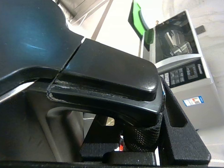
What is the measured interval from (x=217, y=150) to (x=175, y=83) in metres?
0.413

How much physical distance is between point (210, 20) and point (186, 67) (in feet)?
3.057

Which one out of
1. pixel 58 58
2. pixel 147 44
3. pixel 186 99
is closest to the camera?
pixel 58 58

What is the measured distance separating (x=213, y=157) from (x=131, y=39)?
0.693 metres

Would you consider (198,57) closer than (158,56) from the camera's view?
Yes

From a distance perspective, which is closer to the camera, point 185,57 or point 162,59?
point 185,57

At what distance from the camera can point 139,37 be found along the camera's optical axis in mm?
899

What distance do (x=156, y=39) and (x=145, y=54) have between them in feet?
0.326

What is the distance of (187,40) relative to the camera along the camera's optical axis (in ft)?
1.980

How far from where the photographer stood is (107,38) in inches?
25.08

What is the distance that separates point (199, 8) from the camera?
133.9 centimetres

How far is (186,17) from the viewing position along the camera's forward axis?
714 mm

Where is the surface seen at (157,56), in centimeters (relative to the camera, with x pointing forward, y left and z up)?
(69.2, -21.2, 12.5)

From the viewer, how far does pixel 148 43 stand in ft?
2.698

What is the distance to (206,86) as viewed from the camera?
46.8cm

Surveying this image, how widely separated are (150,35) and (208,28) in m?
0.605

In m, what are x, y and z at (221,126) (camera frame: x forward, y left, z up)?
(0.683, -0.531, -0.206)

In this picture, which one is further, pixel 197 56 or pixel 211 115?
pixel 211 115

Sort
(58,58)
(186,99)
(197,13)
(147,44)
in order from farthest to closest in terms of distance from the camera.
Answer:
(197,13) > (147,44) > (186,99) > (58,58)

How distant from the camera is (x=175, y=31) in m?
0.707

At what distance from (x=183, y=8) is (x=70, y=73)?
1.715 meters

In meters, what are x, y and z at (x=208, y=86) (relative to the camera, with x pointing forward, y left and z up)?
(0.469, -0.317, -0.011)

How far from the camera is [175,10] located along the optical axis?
147.9cm
